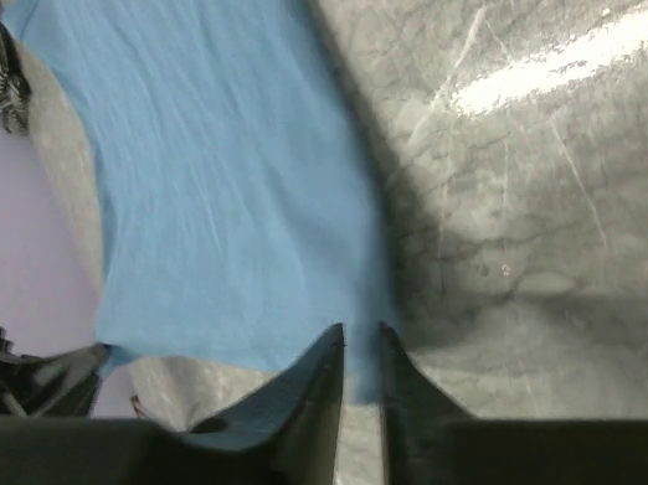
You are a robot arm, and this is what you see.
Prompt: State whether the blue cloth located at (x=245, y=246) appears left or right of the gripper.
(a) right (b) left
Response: (b)

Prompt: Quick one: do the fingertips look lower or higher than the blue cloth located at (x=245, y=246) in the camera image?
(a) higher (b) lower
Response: (b)

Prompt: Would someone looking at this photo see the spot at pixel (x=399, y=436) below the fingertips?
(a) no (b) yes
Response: (b)

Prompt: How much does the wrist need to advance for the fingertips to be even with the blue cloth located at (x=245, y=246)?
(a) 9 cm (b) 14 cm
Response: (a)

